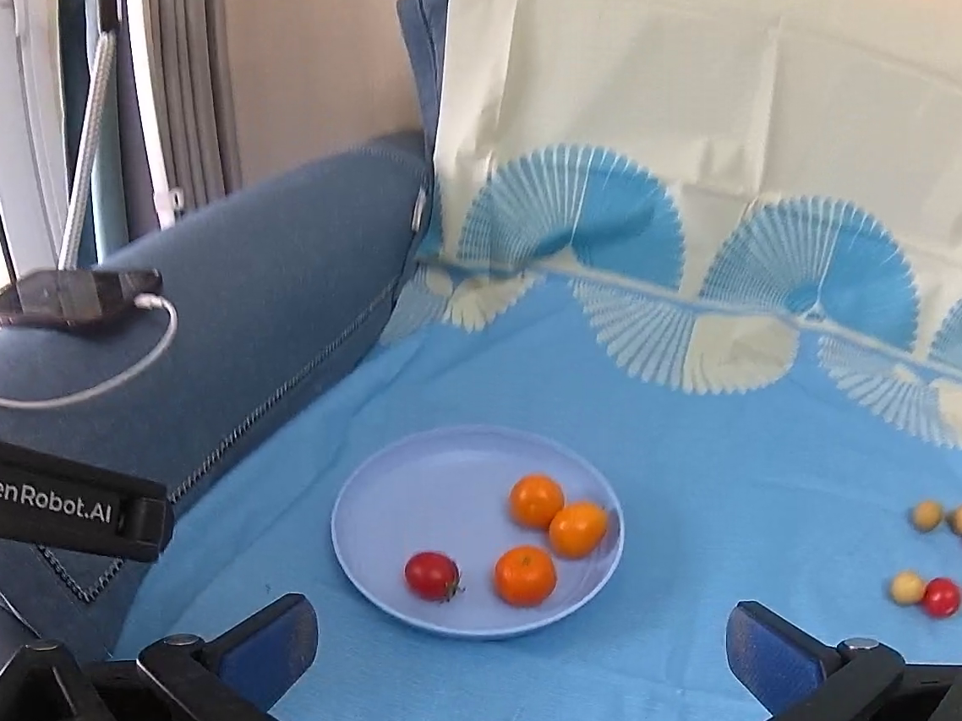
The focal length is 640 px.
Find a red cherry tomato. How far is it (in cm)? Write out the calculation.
Location: (433, 576)
Endpoints: (404, 576), (459, 576)
Span in pixels = 459 - 404 = 55 px
Actual span ~ 3.4 cm
Distance from the camera = focal length * actual span / span in pixels = 640 * 3.4 / 55 = 39.6 cm
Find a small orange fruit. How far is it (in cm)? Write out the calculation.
Location: (536, 499)
Endpoints: (517, 523), (551, 479)
Span in pixels = sqrt((551 - 517)**2 + (523 - 479)**2) = 56 px
Actual span ~ 3.8 cm
Distance from the camera = focal length * actual span / span in pixels = 640 * 3.8 / 56 = 43.4 cm
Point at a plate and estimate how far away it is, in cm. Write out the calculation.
Location: (437, 488)
Endpoints: (331, 532), (622, 532)
Span in pixels = 622 - 331 = 291 px
Actual span ~ 19.0 cm
Distance from the camera = focal length * actual span / span in pixels = 640 * 19.0 / 291 = 41.8 cm
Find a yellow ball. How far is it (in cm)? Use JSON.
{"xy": [907, 587], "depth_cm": 38.1}
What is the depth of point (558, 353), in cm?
59.7
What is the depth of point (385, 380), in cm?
56.0
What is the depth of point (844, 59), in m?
0.535
